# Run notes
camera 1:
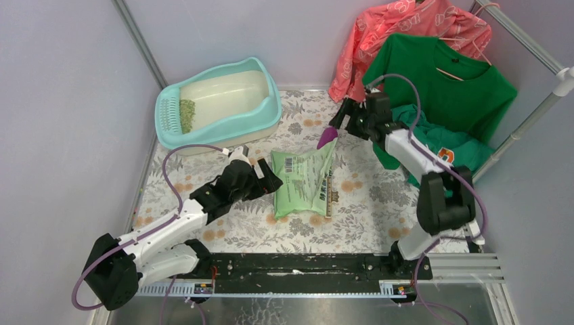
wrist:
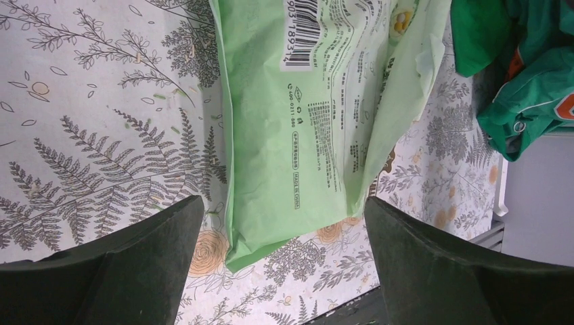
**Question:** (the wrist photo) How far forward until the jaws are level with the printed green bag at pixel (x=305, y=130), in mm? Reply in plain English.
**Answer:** Close to 89 mm.

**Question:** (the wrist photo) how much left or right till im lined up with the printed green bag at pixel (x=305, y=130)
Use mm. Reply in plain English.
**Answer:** Roughly 15 mm to the right.

